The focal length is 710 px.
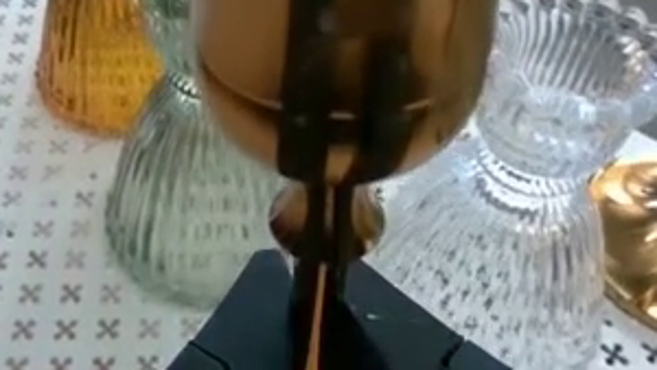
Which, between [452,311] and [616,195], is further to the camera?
[616,195]

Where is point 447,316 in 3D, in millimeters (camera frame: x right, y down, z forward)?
(29, 32, 180)

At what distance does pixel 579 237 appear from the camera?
172 millimetres

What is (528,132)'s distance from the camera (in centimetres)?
14.9

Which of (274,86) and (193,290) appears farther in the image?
(193,290)

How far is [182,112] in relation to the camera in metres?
0.175

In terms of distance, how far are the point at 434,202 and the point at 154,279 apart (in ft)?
0.259

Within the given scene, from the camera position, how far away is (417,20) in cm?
7.0

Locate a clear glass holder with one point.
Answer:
(542, 154)

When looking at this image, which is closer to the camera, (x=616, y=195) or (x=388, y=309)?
(x=388, y=309)

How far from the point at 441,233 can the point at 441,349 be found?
0.101 m

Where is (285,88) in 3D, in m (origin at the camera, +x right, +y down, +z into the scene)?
(-0.005, -0.010, 0.075)

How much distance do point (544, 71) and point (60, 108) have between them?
0.162 meters

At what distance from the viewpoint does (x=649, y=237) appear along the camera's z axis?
0.212 metres

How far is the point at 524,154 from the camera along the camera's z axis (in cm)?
15.4

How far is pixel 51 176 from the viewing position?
0.220 m

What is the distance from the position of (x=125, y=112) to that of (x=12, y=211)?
1.90 inches

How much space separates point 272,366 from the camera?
2.78 inches
